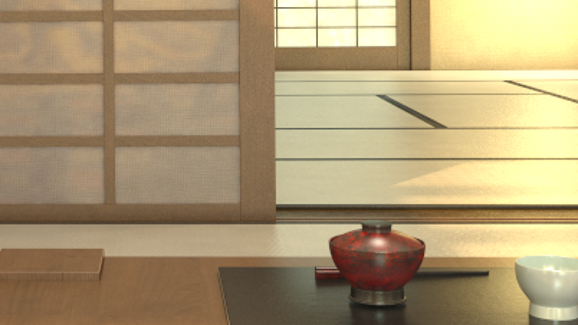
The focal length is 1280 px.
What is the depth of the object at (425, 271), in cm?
147.1
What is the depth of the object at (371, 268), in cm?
134.4
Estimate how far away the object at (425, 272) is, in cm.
145.8
